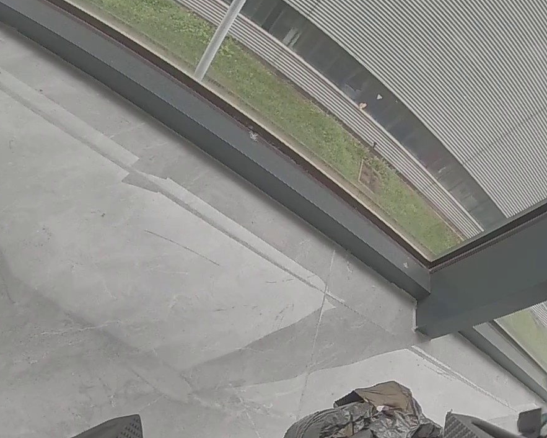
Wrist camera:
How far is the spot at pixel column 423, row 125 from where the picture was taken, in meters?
0.510
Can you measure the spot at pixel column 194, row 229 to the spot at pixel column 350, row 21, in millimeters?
387
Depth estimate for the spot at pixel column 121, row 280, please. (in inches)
15.3
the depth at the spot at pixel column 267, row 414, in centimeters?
39.3
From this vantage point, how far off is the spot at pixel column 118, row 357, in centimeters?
33.7
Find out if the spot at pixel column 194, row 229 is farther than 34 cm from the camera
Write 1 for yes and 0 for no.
1
